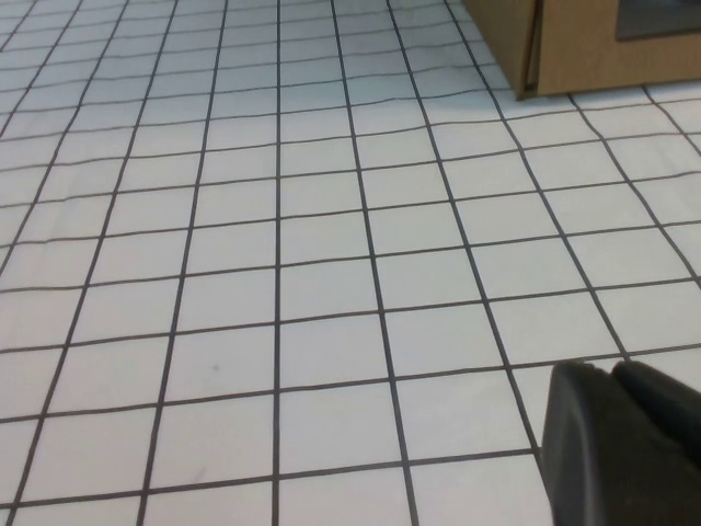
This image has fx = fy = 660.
[request] Estimate depth: the surface at (385, 190). In cm, please. Reply in plain English.
[reply] The camera is 14.6 centimetres from the surface at (385, 190).
[request] Depth estimate for the surface at (437, 27), please. In cm, please. Reply in plain English.
[reply] Maybe 21.0 centimetres.
[request] Check: the surface at (359, 493) nearer than 22 centimetres to camera?
[reply] yes
[request] What's the camera depth reading for the surface at (358, 386), in cm? Reply in plain English.
[reply] Close to 10.6 centimetres.
[request] Estimate the camera's range to the surface at (137, 132). In cm, please. Reply in plain English.
[reply] Close to 17.3 centimetres.
[request] What's the 3D distance the surface at (385, 190) to the surface at (358, 386), in cm? Reply in plain English.
[reply] It's about 5.4 centimetres.
